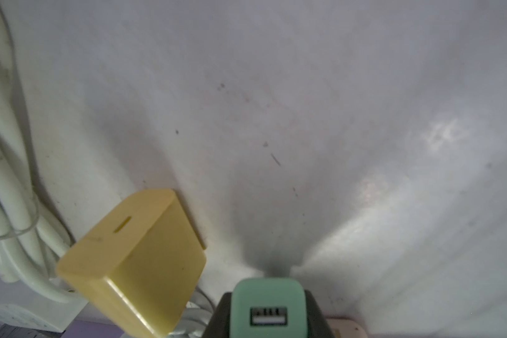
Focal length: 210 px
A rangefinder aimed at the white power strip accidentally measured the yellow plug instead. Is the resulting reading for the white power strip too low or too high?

too low

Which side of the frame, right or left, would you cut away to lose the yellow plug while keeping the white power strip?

right

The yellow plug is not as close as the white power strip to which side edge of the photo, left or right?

left

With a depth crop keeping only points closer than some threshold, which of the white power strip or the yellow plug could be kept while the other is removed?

the yellow plug

